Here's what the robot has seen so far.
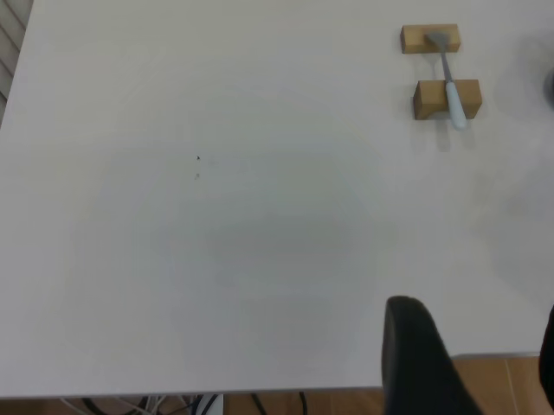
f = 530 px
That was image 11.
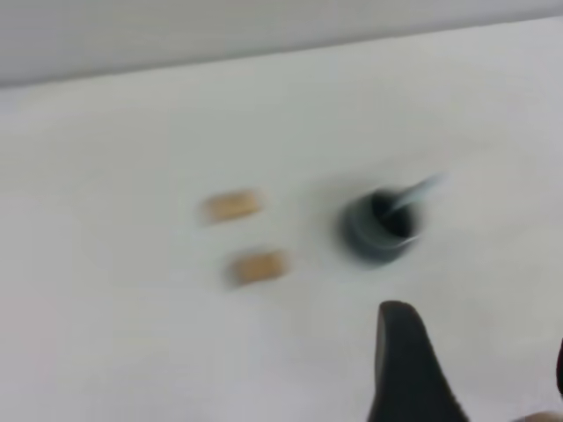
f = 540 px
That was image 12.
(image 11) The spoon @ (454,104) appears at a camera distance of 52.1 centimeters.
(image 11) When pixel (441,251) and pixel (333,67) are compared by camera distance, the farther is pixel (333,67).
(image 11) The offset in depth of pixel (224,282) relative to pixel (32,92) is -10.3 centimeters.
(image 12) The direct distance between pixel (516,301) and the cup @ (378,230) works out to 22.8 centimeters.
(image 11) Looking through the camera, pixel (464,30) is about 61.1 centimeters away.
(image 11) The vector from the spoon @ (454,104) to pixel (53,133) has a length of 41.6 centimeters.
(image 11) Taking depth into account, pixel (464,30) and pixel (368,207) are 25.5 centimeters apart.
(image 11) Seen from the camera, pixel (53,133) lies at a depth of 57.0 centimeters.
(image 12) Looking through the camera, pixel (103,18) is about 65.1 centimeters away.
